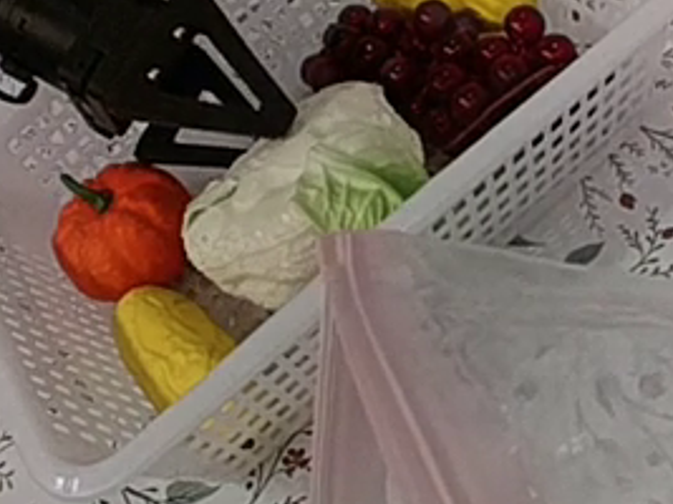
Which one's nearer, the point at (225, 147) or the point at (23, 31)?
The point at (23, 31)

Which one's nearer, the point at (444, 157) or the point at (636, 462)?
The point at (636, 462)

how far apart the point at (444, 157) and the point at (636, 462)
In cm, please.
Roughly 16.5 cm

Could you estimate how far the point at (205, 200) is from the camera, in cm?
Roughly 38.1 cm

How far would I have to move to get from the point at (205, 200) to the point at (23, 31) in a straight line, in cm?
Roughly 11.7 cm

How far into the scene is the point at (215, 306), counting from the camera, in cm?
Roughly 43.4 cm

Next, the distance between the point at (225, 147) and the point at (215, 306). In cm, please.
Roughly 8.1 cm

